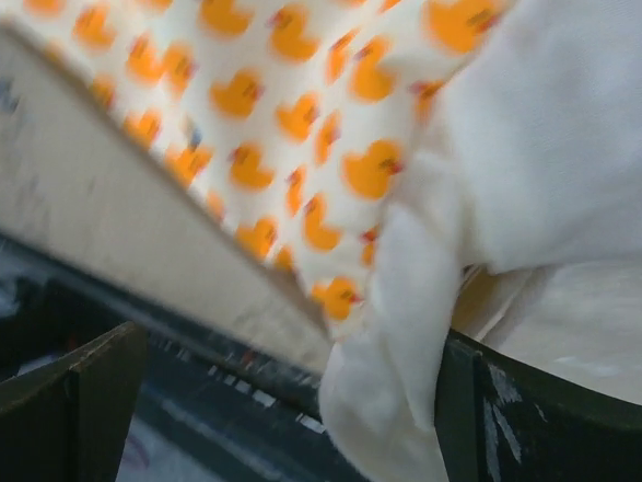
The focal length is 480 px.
When you look at this picture and think about how far things are from the camera, which would you say is nearer, the spot at (478, 110) or the spot at (53, 440)?
Looks like the spot at (53, 440).
What is the depth value of the spot at (413, 364)?
The depth is 12.9 cm.
Which one's further back, the spot at (520, 135) or the spot at (525, 351)?
The spot at (525, 351), it's more distant.
ok so the spot at (25, 52) and the spot at (592, 133), which one is further away from the camera in this shot
The spot at (25, 52) is the farther one.
